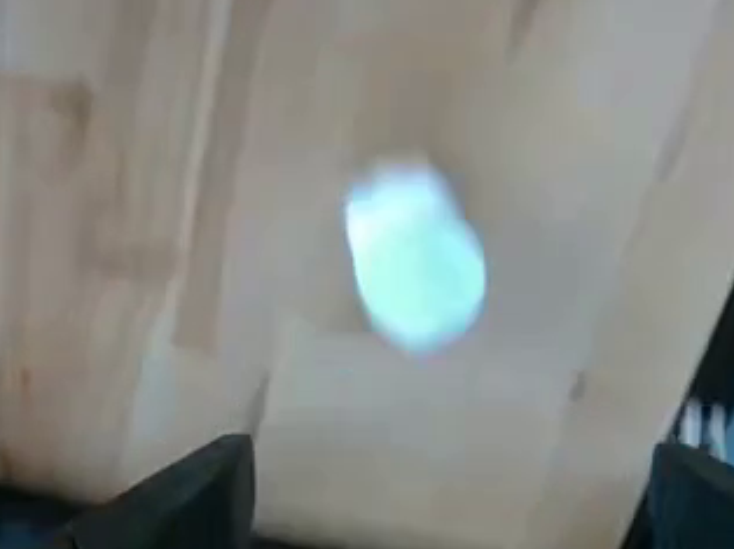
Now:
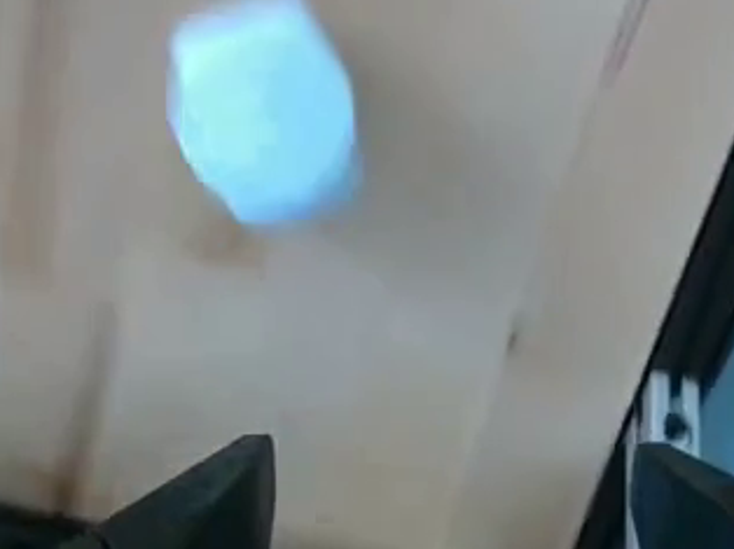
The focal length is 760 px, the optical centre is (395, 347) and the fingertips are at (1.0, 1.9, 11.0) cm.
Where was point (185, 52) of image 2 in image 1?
[353, 214]
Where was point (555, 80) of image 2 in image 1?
[615, 185]
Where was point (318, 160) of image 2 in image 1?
[459, 302]
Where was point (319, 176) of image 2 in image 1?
[460, 311]
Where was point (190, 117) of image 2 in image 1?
[367, 271]
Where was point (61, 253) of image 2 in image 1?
[229, 330]
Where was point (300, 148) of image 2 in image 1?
[446, 291]
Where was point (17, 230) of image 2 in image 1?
[194, 314]
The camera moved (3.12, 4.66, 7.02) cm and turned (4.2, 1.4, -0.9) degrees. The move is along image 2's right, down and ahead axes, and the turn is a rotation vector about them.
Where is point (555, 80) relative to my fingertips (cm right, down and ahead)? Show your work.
Match in image 1: (615, 185)
Lens distortion: small
Without the rotation = (615, 185) rotated by (-4.2, -1.4, 0.9) degrees = (594, 247)
Disparity in y = 247 - 80 = 167 px
Pixels from centre = 247 - 347 = -100 px
Depth = (focal length * move down - pixels from centre * move ahead) / disparity = (760 * 4.66 - (-100) * 7.02) / 167 = (3541.6 - (-702)) / 167 = 4243.6 / 167 = 25.4 cm
Right of the camera = (x - centre x) * depth / focal length = (555 - 395) * 25.4 / 760 = 5.3 cm
Down from the camera = (y - centre y) * depth / focal length = (80 - 347) * 25.4 / 760 = -8.9 cm
Offset = (right, down, depth) - fingertips = (5.3, -8.9, 25.4) - (1.0, 1.9, 11.0) = (4.3, -10.8, 14.4) cm
Would the fingertips close on that exact spot? no
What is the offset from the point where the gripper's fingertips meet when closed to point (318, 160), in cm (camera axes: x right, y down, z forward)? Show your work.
Match in image 1: (459, 302)
Lens distortion: small
Without the rotation = (459, 302) rotated by (-4.2, -1.4, 0.9) degrees = (440, 359)
Disparity in y = 359 - 160 = 199 px
Pixels from centre = 359 - 347 = 12 px
Depth = (focal length * move down - pixels from centre * move ahead) / disparity = (760 * 4.66 - 12 * 7.02) / 199 = (3541.6 - 84.24) / 199 = 3457.36 / 199 = 17.4 cm
Right of the camera = (x - centre x) * depth / focal length = (318 - 395) * 17.4 / 760 = -1.8 cm
Down from the camera = (y - centre y) * depth / focal length = (160 - 347) * 17.4 / 760 = -4.3 cm
Offset = (right, down, depth) - fingertips = (-1.8, -4.3, 17.4) - (1.0, 1.9, 11.0) = (-2.8, -6.2, 6.4) cm
Would the fingertips close on that exact spot? no
